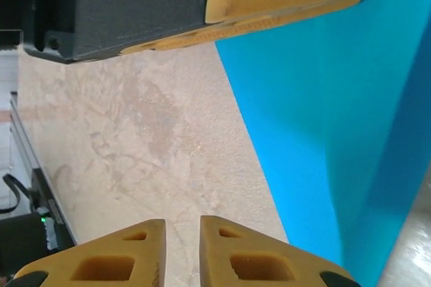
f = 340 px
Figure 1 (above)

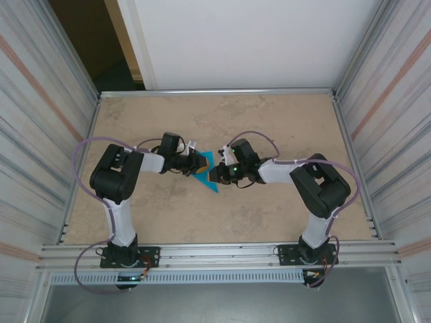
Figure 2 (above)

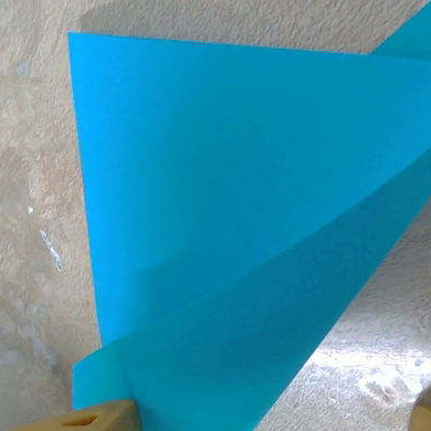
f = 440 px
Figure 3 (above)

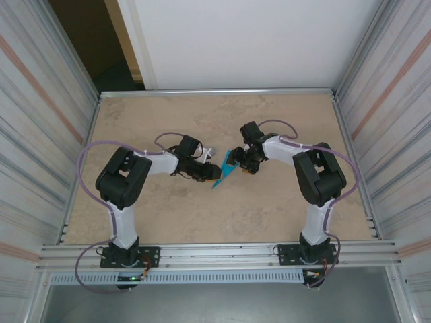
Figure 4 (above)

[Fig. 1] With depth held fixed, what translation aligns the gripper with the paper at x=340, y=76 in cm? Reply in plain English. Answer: I'd say 5.0 cm to the right and 3.3 cm up.
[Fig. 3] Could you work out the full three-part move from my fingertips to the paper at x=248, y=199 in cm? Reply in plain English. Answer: The move is 0.6 cm to the left, 4.5 cm up and 1.3 cm forward.
